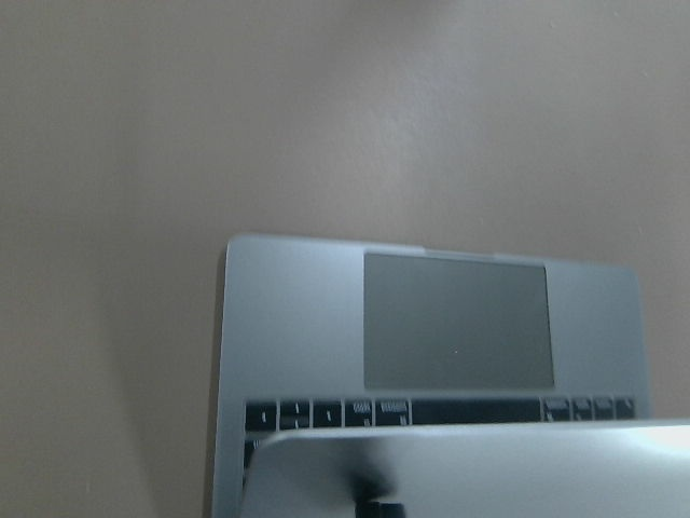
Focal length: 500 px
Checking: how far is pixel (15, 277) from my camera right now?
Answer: ~26.3 centimetres.
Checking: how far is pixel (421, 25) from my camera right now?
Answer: ~37.1 centimetres.
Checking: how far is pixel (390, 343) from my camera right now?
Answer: ~31.1 centimetres.
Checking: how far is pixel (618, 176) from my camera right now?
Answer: ~40.3 centimetres.
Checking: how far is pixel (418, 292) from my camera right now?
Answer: ~32.4 centimetres.
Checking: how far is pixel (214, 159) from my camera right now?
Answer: ~30.6 centimetres.
